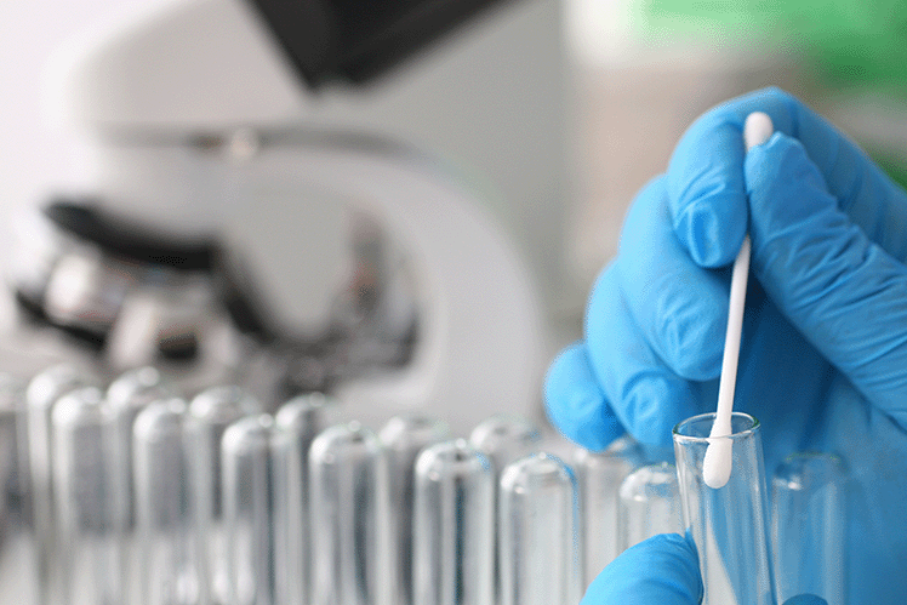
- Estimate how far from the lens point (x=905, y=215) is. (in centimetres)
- Approximately 38.2 centimetres
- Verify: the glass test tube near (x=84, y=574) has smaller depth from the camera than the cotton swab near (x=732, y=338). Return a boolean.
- False
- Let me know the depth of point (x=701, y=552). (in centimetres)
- Approximately 30.1 centimetres
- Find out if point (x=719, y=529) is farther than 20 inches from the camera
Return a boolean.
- False
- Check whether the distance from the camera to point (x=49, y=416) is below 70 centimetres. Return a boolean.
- True
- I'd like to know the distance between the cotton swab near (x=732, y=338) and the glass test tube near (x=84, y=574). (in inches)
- Approximately 6.9 inches
